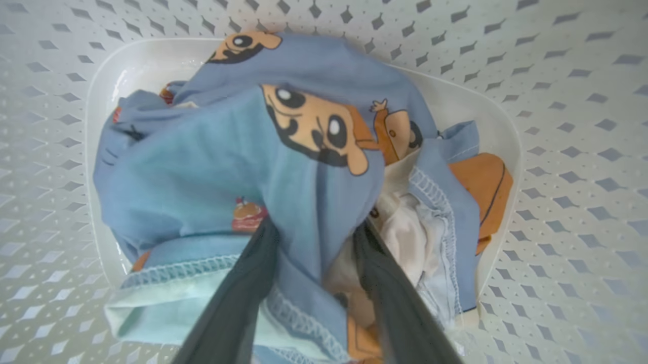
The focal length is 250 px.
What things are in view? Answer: White perforated basket, blue cartoon-print fabric, gripper fingers
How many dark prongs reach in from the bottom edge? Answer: There are two dark prongs.
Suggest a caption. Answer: A gripper reaches for crumpled blue cartoon-print fabric at the bottom of a white perforated basket.
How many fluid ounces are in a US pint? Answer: 16 US fluid ounces
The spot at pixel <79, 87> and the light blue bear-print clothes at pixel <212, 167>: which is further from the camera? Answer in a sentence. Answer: The spot at pixel <79, 87> is the more distant one.
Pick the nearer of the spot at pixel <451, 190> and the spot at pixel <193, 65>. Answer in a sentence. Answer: That would be the spot at pixel <451, 190>.
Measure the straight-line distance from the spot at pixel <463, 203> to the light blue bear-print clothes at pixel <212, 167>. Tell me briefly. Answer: ~10.2 cm
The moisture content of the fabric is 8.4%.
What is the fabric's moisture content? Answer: 8.4%
